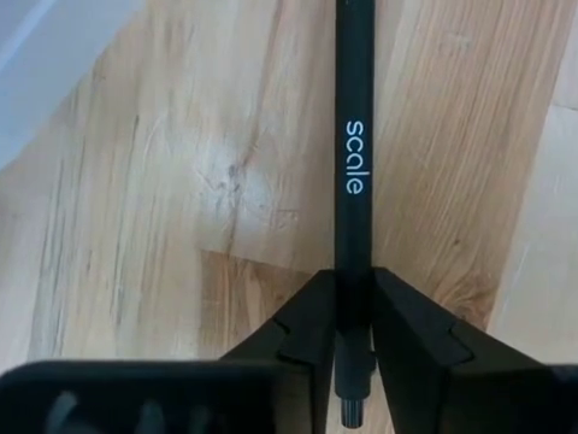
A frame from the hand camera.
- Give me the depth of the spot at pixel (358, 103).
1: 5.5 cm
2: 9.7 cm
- 2: 9.7 cm
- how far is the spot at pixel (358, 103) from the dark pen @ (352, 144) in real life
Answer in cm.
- 1.0 cm
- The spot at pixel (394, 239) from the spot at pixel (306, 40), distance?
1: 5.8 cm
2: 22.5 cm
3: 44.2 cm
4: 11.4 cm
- 1: 5.8 cm
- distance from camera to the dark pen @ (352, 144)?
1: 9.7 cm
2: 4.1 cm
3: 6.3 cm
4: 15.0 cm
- 1: 9.7 cm
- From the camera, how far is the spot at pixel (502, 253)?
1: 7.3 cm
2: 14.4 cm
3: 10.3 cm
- 3: 10.3 cm
